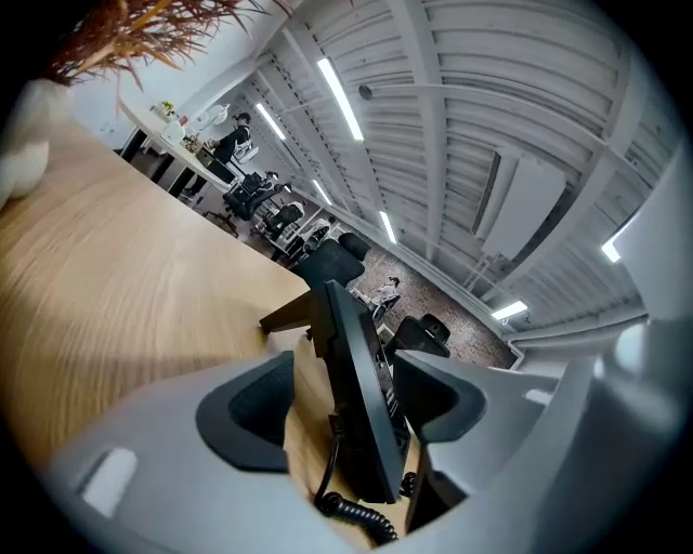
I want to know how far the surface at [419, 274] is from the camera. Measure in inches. roughly 159.1 inches
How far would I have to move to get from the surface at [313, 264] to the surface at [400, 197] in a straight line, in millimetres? roughly 2968 millimetres
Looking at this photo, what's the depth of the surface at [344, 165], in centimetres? roughly 377.9 centimetres
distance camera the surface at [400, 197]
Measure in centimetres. roughly 330.7 centimetres
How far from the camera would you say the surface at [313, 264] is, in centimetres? roughly 131.6 centimetres
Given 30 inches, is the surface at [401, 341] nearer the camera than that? no
